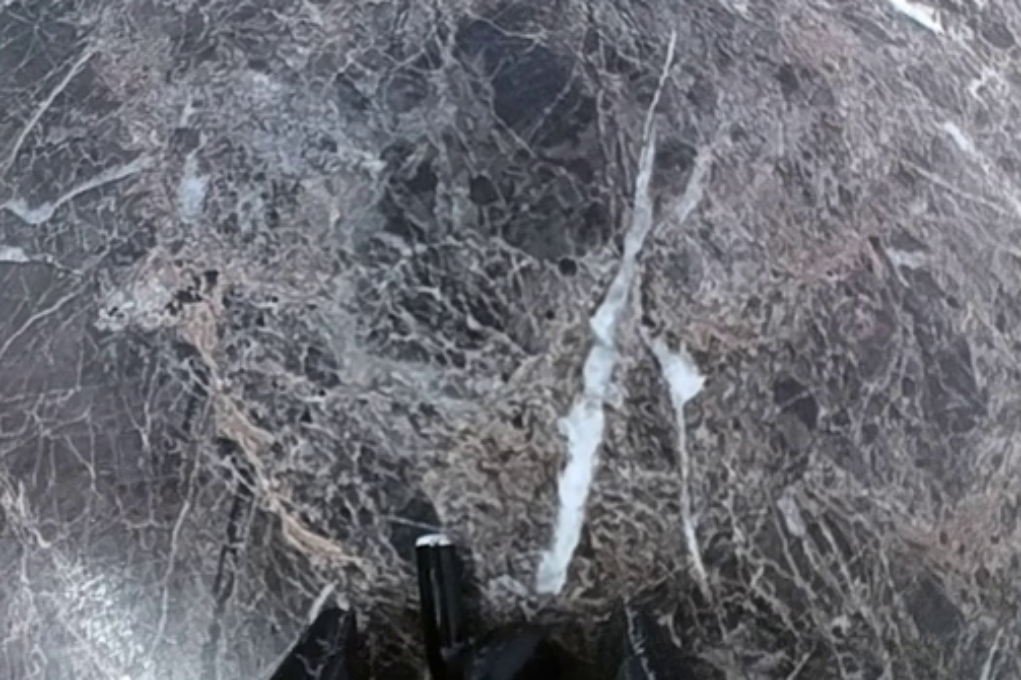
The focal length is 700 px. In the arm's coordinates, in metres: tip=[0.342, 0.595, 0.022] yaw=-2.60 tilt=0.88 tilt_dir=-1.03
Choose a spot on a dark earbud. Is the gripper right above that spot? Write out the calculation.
Dark earbud: pixel (496, 676)
Going straight down, the gripper lands at: (482, 640)
Gap right in the image ≈ 0.001 m
Gap up in the image ≈ -0.005 m
Image right, in the arm's axes = (cos(yaw), sin(yaw)) = (cos(-2.60), sin(-2.60)) = (-0.857, -0.516)
Image up, in the arm's axes = (-sin(yaw), cos(yaw)) = (0.516, -0.857)
Move = gap right · image right + gap up · image up = 0.001 · (-0.857, -0.516) + (-0.005) · (0.516, -0.857) = (-0.003, 0.004) m
Target = tip + move = (0.342, 0.595) + (-0.003, 0.004) = (0.339, 0.599) m
Length of the move = √((-0.003)² + 0.004²) = 0.005 m
Lined up (within 0.02 m)? 0.005 < 0.02, so yes
